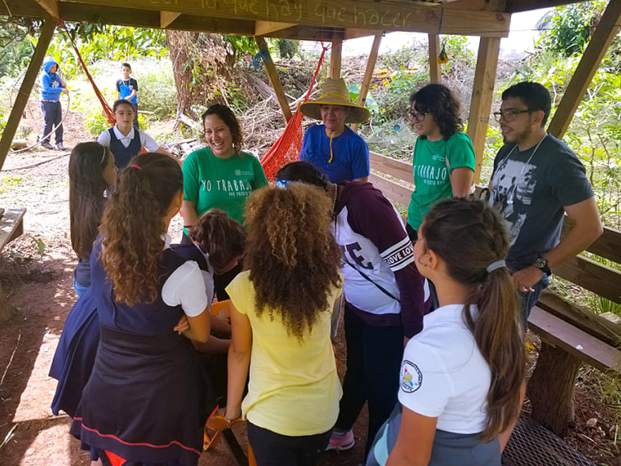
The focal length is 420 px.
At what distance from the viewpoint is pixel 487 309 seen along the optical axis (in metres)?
0.89

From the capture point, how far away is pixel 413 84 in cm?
817

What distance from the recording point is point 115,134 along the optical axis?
10.7 ft

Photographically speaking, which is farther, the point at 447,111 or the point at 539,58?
the point at 539,58

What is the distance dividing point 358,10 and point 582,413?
99.0 inches

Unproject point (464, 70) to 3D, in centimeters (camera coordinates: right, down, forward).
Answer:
(310, -326, 843)

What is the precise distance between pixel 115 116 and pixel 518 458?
344 cm

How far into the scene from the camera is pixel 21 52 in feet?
35.8

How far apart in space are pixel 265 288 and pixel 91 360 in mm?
842

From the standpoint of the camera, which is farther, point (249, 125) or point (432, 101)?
point (249, 125)

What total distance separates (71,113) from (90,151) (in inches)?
390

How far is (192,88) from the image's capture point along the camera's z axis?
7670 mm

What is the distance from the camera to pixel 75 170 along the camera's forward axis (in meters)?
1.66

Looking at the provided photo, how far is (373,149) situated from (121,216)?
22.2 feet

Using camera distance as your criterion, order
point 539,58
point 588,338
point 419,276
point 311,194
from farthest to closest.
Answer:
point 539,58
point 588,338
point 419,276
point 311,194

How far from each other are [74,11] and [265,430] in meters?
2.74

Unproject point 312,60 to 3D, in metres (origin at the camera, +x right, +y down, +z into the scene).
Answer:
(0.05, -3.54, 8.61)

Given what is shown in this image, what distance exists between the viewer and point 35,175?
6304 millimetres

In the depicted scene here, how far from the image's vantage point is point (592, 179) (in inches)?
134

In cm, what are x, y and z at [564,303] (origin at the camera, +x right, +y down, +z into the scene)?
(135, 37, 223)

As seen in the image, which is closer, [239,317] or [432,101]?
[239,317]

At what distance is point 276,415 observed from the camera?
1.12m

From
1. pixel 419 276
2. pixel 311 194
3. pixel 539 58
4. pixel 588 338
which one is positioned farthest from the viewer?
pixel 539 58
